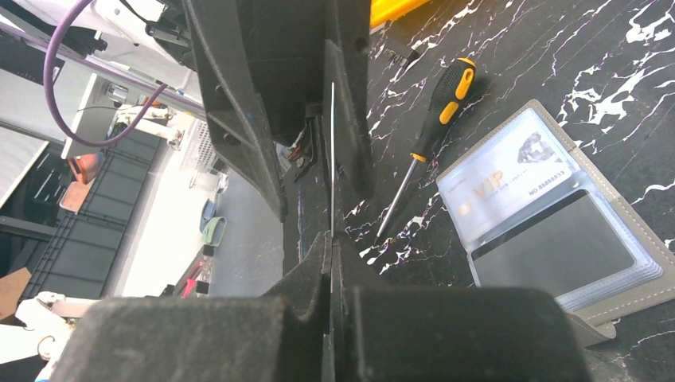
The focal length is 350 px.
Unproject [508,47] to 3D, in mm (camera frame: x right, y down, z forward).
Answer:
(154, -133, 310)

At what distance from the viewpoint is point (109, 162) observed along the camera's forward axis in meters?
2.578

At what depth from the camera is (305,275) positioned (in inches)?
3.66

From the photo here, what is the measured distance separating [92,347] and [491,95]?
33.5cm

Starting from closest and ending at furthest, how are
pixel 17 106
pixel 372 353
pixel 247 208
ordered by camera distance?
pixel 372 353, pixel 247 208, pixel 17 106

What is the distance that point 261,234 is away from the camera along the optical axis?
0.665 m

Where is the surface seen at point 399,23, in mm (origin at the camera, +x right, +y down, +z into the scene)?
(88, -247, 495)

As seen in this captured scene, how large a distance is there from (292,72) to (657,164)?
0.694ft

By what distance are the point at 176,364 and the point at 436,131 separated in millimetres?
330

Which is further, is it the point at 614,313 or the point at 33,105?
the point at 33,105

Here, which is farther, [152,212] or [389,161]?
[152,212]

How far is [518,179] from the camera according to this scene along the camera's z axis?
24.2cm

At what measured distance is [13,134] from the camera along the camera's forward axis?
8.678ft

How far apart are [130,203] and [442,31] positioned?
8.698ft

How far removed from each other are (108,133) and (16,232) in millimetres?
2005

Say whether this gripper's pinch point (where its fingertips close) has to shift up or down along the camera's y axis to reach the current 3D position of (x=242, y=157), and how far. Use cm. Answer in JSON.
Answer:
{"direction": "up", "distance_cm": 4.0}

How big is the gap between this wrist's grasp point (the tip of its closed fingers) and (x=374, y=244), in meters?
0.230

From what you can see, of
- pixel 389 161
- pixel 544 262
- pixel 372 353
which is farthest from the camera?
pixel 389 161

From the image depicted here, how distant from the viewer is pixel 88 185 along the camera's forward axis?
241.4 cm

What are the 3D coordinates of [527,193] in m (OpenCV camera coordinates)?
(0.129, -0.001, 0.233)

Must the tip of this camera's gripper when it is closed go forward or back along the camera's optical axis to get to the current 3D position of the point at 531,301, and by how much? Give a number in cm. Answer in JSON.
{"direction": "back", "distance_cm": 11.6}

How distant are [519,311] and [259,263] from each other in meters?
0.624

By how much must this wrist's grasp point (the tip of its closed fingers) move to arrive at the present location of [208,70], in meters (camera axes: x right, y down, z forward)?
(-0.064, -0.082, 0.026)

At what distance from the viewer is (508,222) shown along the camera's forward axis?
239 millimetres

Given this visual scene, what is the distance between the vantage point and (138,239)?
235.7 centimetres

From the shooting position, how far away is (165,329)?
0.032 meters

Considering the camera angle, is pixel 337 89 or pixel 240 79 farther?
pixel 337 89
